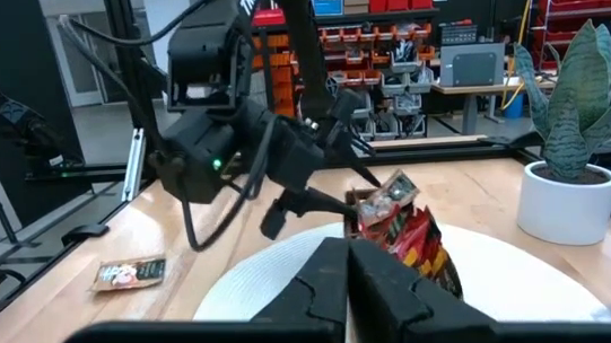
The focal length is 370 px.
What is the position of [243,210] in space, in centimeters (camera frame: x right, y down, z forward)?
(-9.9, 6.2, 58.5)

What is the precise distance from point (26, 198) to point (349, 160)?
3.143 meters

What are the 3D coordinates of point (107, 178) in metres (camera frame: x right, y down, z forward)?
(-0.403, 0.015, 0.748)

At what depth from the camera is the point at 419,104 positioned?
2.700 m

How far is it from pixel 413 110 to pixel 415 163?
2.120 meters

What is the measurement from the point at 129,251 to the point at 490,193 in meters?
0.536

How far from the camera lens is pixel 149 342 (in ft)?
0.116

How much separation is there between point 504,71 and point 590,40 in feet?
7.217

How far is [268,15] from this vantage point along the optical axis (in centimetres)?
247.9

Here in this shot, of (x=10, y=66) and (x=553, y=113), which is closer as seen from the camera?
(x=553, y=113)

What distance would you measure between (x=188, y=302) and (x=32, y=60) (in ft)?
10.691

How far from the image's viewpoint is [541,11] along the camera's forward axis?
10.843ft

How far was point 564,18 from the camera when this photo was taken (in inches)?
128.34

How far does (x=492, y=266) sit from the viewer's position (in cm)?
38.7

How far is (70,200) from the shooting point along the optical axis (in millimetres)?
3316

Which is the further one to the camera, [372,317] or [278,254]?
[278,254]

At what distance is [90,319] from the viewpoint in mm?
365

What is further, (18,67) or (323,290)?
(18,67)

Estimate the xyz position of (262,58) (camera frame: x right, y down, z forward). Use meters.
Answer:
(-0.302, -0.799, 2.617)

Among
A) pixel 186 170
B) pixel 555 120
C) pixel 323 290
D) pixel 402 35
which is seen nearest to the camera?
pixel 323 290

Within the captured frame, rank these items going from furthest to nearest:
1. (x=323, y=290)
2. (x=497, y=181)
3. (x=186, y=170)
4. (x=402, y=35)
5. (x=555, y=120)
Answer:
(x=402, y=35) → (x=497, y=181) → (x=555, y=120) → (x=186, y=170) → (x=323, y=290)

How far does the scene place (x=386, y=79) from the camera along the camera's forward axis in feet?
8.925

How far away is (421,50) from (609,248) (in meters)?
2.534
